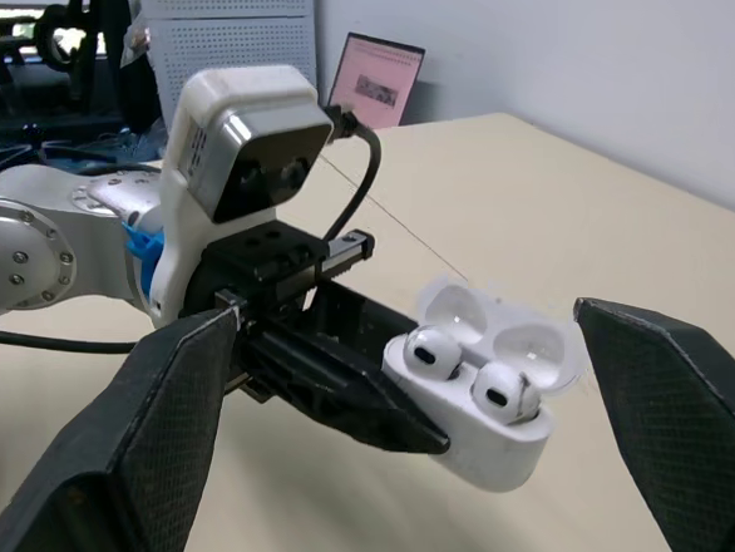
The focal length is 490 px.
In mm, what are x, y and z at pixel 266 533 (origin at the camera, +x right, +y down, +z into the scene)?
(-51, 130, 247)

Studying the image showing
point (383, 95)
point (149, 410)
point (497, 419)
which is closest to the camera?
point (149, 410)

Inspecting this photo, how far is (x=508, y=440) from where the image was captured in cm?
12.5

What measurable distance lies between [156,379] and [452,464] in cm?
9.6

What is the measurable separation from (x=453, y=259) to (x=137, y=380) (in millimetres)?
426

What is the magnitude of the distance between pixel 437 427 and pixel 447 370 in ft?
0.052

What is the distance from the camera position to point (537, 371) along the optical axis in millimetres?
136

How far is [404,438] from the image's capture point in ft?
0.447

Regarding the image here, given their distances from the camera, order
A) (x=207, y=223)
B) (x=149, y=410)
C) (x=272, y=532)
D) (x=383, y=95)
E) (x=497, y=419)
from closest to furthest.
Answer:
(x=149, y=410) < (x=497, y=419) < (x=207, y=223) < (x=272, y=532) < (x=383, y=95)

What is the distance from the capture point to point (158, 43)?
1275 millimetres

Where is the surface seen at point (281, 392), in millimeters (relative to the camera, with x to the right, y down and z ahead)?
(-28, 38, 161)

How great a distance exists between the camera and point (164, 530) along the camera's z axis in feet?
0.221

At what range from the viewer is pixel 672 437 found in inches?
2.84

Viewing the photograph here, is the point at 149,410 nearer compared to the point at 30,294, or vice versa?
the point at 149,410

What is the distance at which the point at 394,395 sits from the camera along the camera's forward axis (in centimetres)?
13.8

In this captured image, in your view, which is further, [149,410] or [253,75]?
[253,75]

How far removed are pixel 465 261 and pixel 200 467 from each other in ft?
1.358

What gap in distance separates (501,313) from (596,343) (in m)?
0.052

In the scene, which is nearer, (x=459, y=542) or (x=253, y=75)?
(x=253, y=75)

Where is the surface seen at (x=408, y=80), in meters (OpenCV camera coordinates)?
(0.088, -0.422, 1.049)

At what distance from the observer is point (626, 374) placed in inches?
3.34

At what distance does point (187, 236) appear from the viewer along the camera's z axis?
0.171 meters

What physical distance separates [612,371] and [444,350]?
0.052 m
